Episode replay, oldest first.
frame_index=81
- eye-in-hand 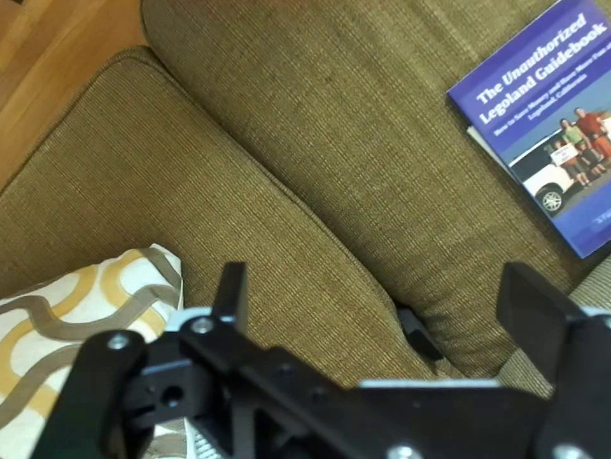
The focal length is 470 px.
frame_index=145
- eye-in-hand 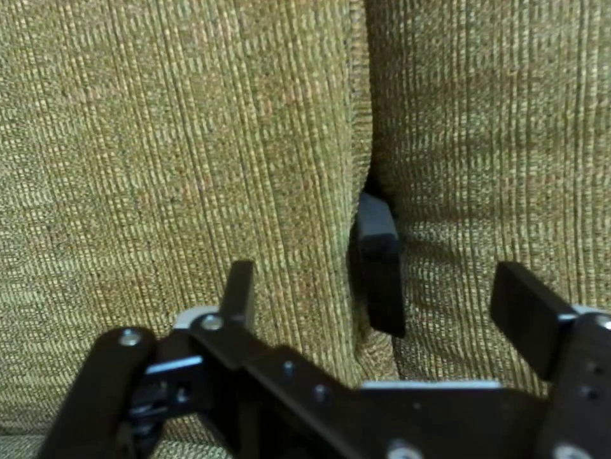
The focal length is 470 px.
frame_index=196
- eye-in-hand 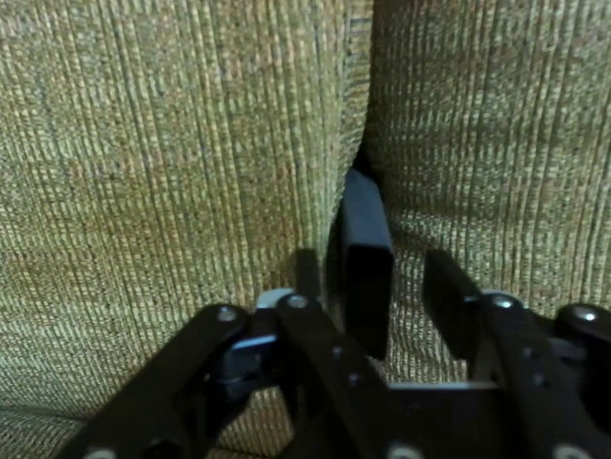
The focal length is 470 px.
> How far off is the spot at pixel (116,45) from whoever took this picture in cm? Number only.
14.7
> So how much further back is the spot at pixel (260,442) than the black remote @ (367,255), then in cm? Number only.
4.9
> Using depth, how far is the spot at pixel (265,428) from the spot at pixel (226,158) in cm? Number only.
12.2
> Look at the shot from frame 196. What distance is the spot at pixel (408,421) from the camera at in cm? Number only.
7.6
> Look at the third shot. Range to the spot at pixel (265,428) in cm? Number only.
20.5
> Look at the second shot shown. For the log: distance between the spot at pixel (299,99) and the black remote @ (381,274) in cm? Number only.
7.9
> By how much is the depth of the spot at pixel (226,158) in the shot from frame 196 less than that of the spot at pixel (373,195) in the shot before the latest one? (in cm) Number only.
10.5
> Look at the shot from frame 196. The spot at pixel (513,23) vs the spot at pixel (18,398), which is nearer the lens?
spot at pixel (513,23)
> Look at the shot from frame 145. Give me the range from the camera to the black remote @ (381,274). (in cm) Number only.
19.7
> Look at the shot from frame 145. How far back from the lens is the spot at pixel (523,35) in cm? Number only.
19.8
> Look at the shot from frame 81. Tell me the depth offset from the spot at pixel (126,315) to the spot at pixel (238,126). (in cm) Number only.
8.4
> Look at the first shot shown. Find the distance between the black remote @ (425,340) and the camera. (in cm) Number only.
52.7
